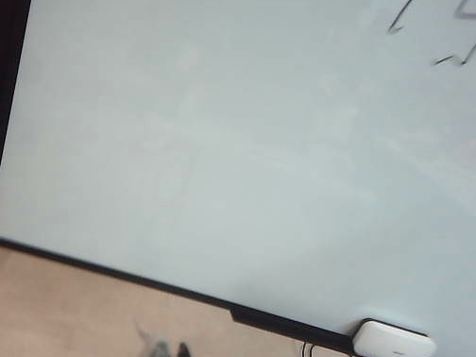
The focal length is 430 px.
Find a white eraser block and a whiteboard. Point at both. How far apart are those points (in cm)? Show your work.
White eraser block: at (383, 342), depth ≈ 67.3 cm
Whiteboard: at (226, 134), depth ≈ 56.0 cm
Gap across the image ≈ 39.9 cm
Depth gap = 67.3 − 56.0 = 11.3 cm
Distance = √(gap across the image² + depth gap²) = √(39.9² + 11.3²) = 41.5 cm
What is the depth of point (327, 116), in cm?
55.2
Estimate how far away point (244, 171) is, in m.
0.58
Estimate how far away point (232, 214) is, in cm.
61.0
